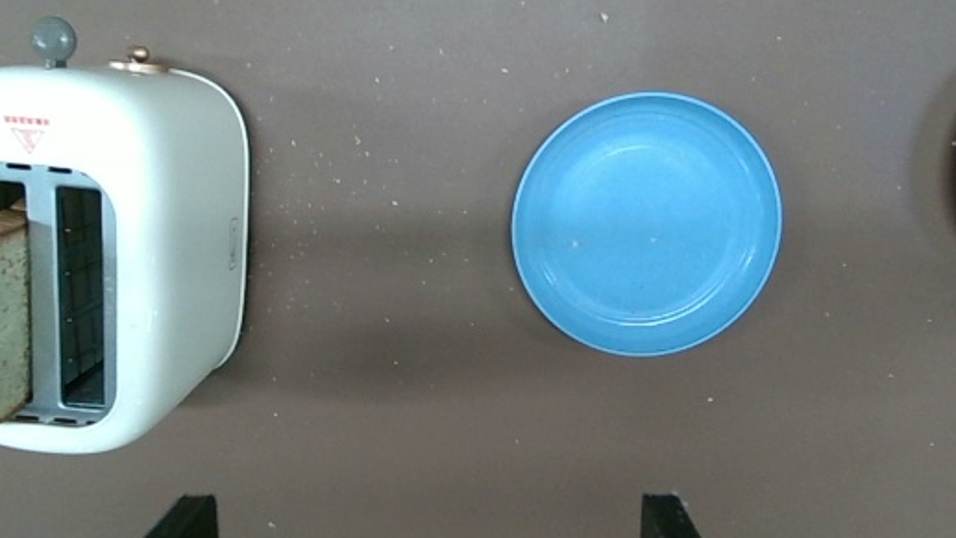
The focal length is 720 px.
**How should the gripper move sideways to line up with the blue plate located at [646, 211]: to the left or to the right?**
right

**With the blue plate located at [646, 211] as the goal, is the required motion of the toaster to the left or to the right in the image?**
right

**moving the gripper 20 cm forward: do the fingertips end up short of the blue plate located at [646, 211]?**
yes

